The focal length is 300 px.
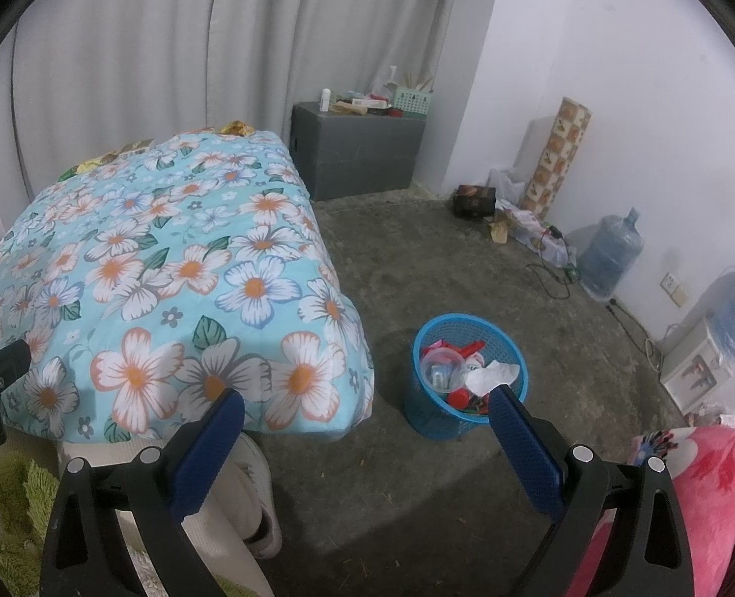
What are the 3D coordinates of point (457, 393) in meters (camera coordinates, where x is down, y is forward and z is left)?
(0.184, 0.556, -0.176)

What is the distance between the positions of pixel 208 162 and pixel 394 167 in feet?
3.966

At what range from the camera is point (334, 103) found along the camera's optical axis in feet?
3.759

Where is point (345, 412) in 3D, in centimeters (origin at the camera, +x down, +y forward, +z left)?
(8.6, 21.8, 1.7)

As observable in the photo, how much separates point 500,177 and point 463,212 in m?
0.348

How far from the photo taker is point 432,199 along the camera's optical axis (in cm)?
148.9

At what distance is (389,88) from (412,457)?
1.572m

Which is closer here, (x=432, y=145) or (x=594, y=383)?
(x=594, y=383)

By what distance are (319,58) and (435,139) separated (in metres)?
0.749

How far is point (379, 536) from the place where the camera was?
49.4cm

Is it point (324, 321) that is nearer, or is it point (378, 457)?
point (324, 321)

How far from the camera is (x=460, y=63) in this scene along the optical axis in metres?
1.128

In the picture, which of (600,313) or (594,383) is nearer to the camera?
(594,383)

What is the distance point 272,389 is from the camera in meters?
0.200

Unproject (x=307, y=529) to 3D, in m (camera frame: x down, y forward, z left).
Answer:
(0.474, 0.487, 0.126)

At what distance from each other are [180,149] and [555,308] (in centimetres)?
131.3

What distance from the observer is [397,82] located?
1.281m

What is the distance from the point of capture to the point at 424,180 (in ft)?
5.386

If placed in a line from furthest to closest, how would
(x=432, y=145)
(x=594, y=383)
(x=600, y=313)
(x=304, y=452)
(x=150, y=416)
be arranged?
(x=432, y=145), (x=600, y=313), (x=594, y=383), (x=304, y=452), (x=150, y=416)

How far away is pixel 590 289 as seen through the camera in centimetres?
118.5

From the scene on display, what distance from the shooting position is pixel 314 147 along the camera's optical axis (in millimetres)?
1202

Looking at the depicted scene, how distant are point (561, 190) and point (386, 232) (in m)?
1.026

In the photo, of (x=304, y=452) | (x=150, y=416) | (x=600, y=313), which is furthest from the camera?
(x=600, y=313)
